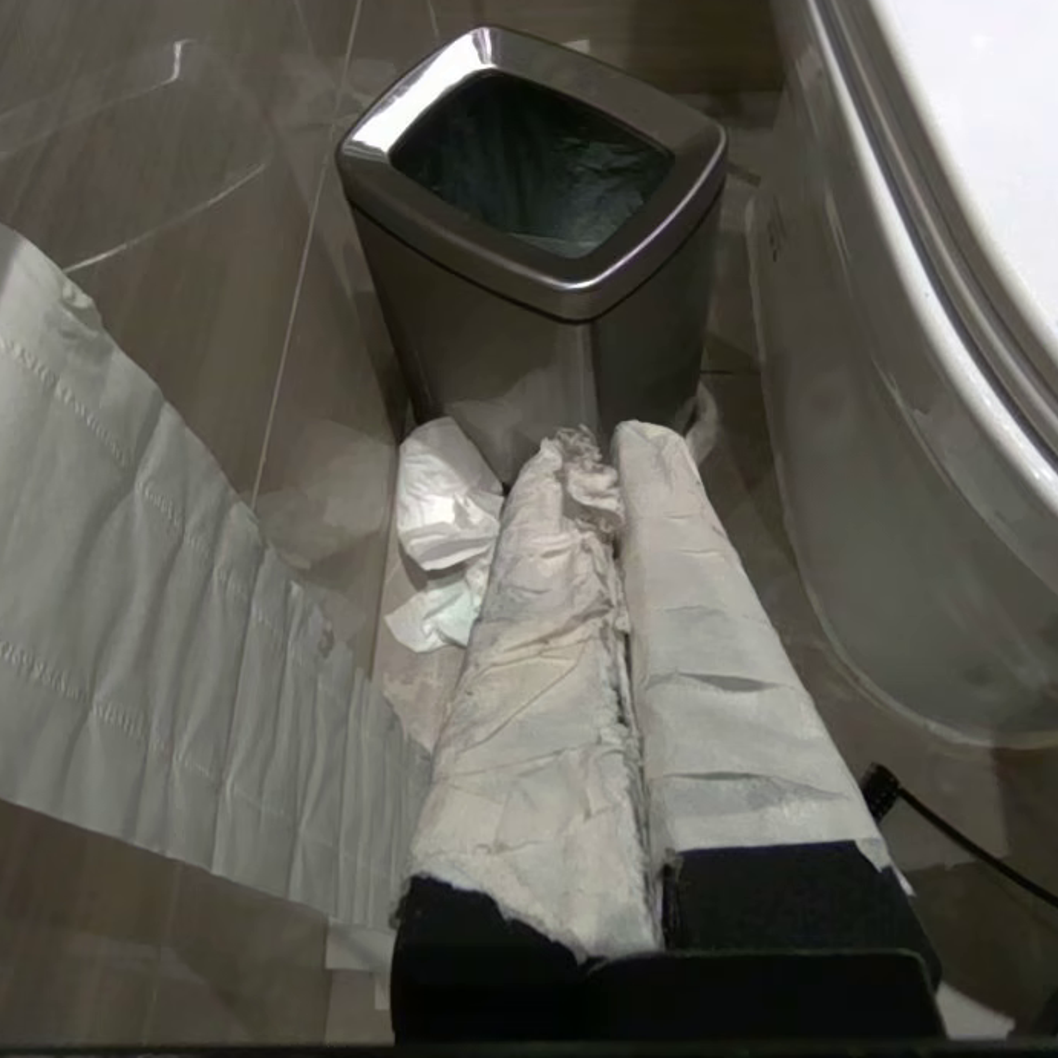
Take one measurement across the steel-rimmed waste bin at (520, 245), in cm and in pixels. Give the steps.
Actual size ≈ 24.9 cm
Endpoints: (377, 290), (726, 182)
Size in the image = √((726 - 377)² + (290 - 182)²) = 365 px
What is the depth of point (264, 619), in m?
0.311
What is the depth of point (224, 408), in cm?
51.7
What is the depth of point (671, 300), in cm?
65.0
